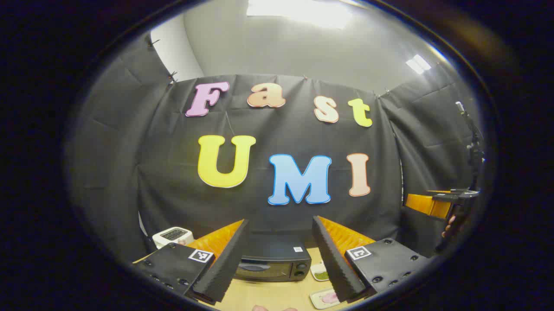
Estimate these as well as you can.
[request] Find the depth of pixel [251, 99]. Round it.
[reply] I'd say 88cm.
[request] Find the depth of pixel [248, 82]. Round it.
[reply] I'd say 93cm.
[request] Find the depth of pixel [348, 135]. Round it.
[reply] I'd say 87cm.
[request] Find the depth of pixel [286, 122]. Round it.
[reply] I'd say 85cm.
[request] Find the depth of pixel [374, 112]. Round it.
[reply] I'd say 93cm.
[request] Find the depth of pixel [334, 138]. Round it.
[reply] I'd say 85cm.
